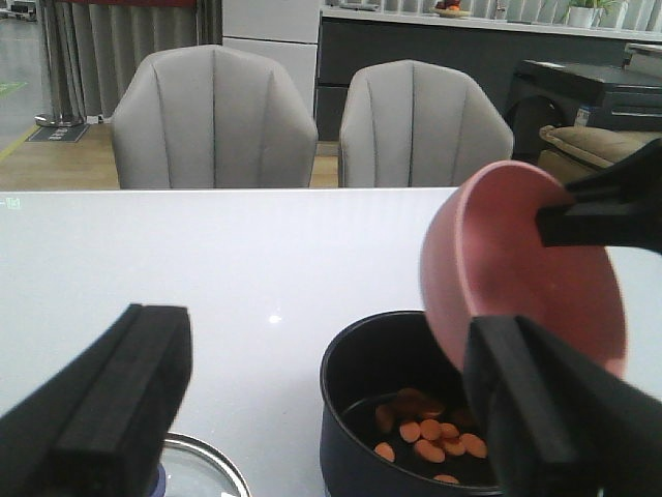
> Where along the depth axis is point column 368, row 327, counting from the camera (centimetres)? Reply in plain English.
That's 42 centimetres.
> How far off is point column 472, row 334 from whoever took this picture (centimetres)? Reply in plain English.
Its depth is about 10 centimetres.
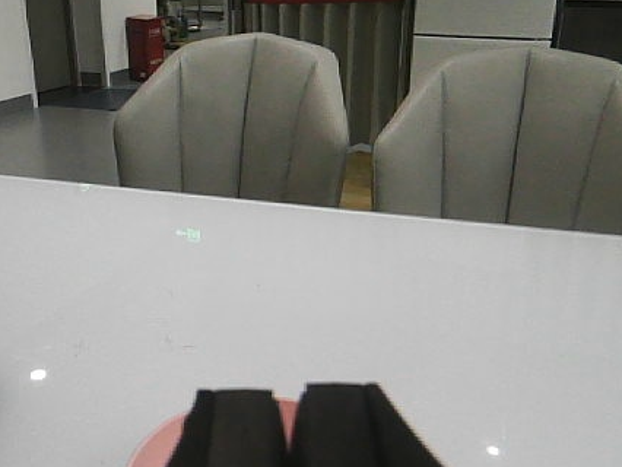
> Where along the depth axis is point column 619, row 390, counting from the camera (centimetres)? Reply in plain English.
That's 57 centimetres.
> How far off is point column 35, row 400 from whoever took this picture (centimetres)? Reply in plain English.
Its depth is about 52 centimetres.
